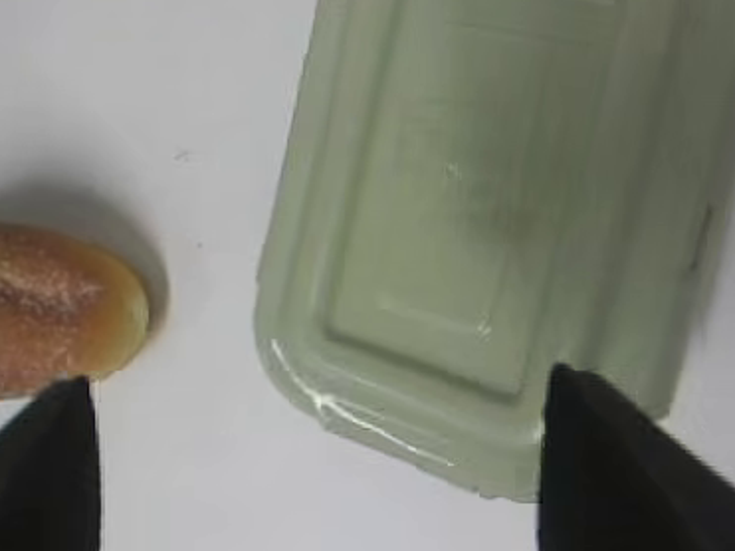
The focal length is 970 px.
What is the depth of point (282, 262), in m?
0.249
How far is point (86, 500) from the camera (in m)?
0.112
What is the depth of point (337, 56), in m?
0.240
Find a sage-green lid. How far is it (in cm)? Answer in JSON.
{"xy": [529, 68], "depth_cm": 21.9}
